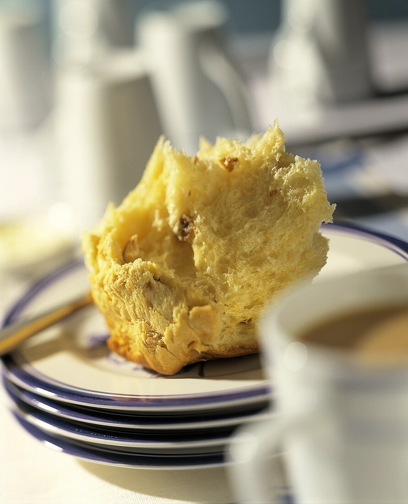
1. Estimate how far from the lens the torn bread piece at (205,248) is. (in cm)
48.3cm
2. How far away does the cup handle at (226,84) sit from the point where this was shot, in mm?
831mm
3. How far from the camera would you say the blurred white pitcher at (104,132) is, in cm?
71.1cm
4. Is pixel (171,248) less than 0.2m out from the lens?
no
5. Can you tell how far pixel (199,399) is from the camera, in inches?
17.4in
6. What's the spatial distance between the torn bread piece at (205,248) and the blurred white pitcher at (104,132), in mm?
253mm
